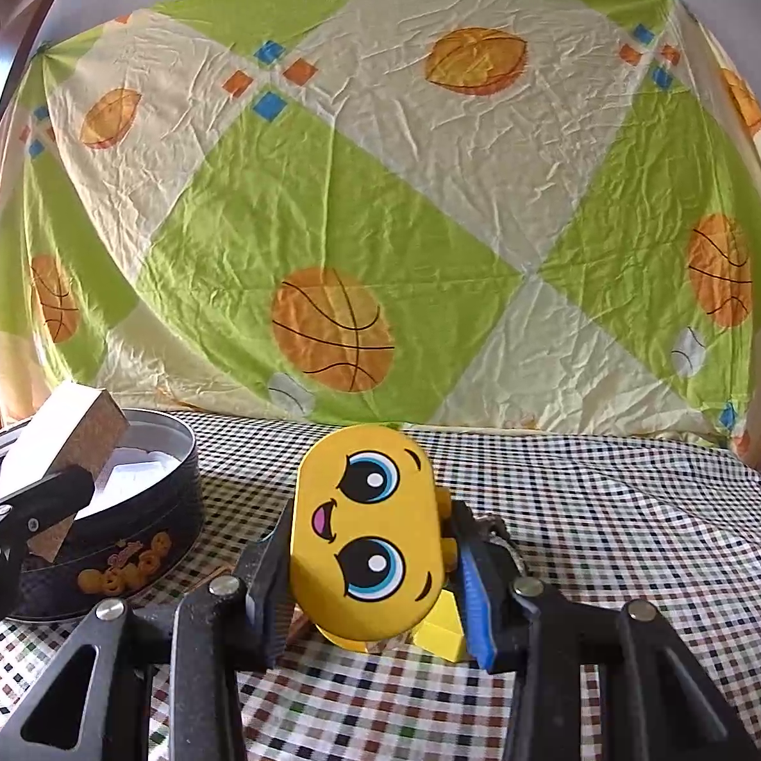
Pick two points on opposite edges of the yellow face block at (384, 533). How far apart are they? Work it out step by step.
Physical span ≈ 3.7 cm
Endpoints: (292, 533), (440, 533)
Span in the image = 440 - 292 = 148 px
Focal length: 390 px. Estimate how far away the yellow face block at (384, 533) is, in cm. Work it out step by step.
Distance = focal length · physical span / span in the image = 390 · 3.7 / 148 = 9.8 cm
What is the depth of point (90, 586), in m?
0.178
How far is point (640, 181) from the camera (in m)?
0.355
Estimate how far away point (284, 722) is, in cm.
13.9
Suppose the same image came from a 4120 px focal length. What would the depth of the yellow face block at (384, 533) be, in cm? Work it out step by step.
Distance = focal length · physical span / span in the image = 4120 · 3.7 / 148 = 103.0 cm
